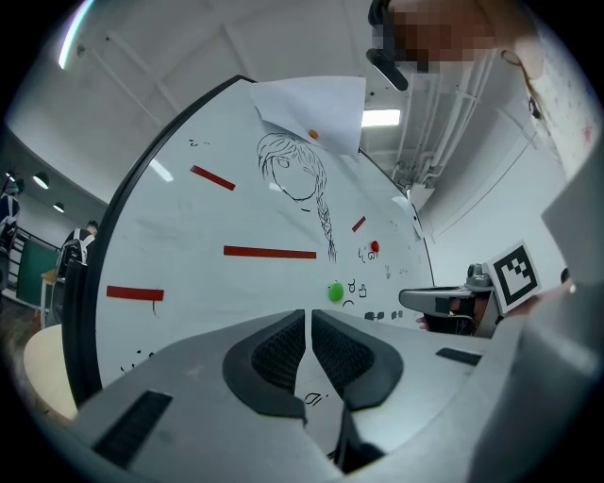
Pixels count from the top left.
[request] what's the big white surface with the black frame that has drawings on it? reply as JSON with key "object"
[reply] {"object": "whiteboard"}
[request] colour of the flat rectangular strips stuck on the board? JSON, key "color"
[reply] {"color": "red"}
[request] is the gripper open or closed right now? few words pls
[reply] nearly closed, thin gap left
[request] Please determine whether the point at (365, 292) is closer to the camera than the round green magnet at (335, 292). Answer yes or no.
[reply] No
[request] Measure the round red magnet at (374, 247) to the small orange magnet at (313, 135), straight line. (Unit: mm) Leave out the unit.
[reply] 331
